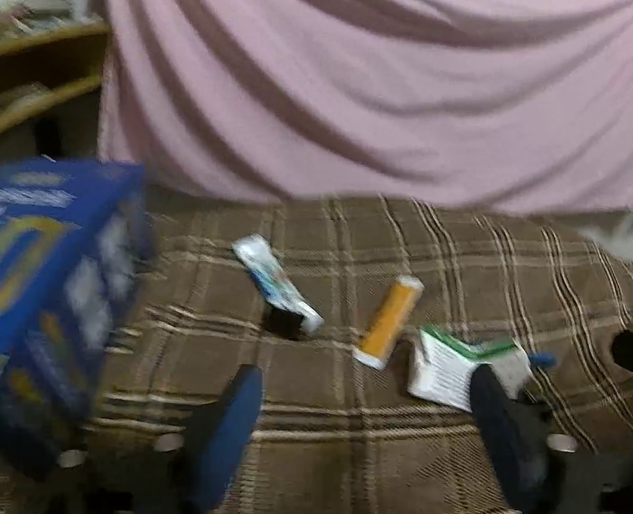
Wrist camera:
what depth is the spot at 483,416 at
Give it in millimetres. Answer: ~84 millimetres
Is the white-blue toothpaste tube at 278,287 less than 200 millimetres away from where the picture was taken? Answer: No
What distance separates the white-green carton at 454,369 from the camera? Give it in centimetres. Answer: ~17.7 centimetres
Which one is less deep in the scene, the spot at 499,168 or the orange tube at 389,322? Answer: The orange tube at 389,322
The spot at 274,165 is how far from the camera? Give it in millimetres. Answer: ~825 millimetres
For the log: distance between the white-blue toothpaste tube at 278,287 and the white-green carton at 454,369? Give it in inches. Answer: ~4.9 inches
